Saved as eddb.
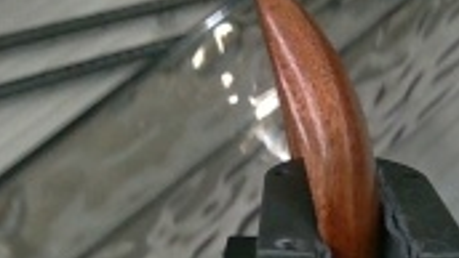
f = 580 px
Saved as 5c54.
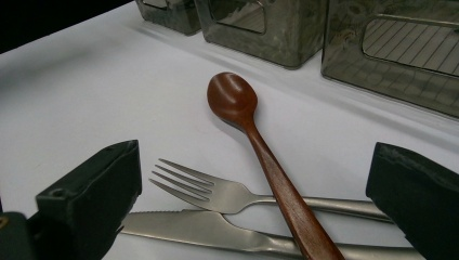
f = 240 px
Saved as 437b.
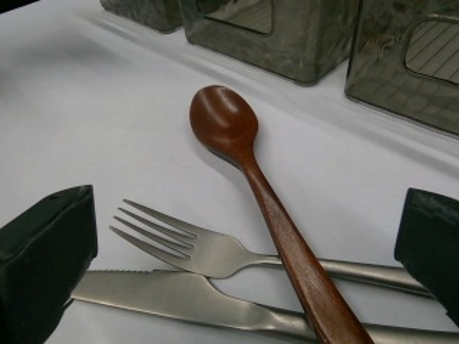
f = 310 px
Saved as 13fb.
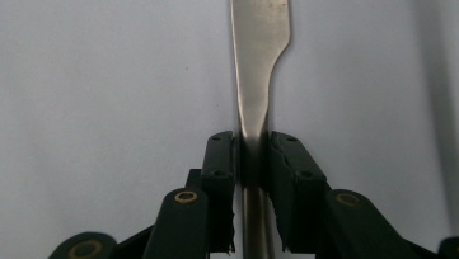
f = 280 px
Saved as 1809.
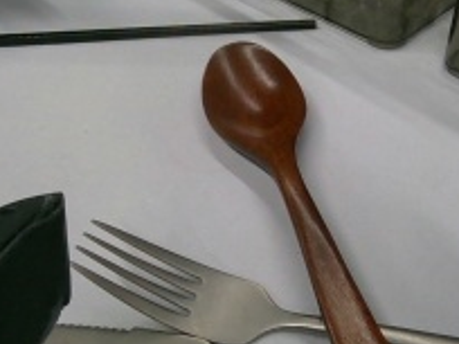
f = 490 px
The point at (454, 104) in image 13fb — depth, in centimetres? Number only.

10.4

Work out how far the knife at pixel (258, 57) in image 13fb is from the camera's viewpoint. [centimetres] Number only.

8.4

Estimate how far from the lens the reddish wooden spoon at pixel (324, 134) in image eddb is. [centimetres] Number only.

8.1

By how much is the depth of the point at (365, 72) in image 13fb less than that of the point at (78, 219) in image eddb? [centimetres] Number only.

4.1

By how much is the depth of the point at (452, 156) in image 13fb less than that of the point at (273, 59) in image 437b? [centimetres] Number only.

13.3

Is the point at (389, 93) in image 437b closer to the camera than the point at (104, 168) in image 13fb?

No.

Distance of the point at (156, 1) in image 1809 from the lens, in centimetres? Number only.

29.2

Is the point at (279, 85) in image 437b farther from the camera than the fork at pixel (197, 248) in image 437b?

Yes.

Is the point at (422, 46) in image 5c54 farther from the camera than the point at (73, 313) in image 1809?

Yes.

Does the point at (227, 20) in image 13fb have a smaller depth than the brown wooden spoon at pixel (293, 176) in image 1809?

Yes.

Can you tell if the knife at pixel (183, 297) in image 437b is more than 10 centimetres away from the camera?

Yes.

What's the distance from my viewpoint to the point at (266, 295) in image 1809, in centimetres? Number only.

15.4

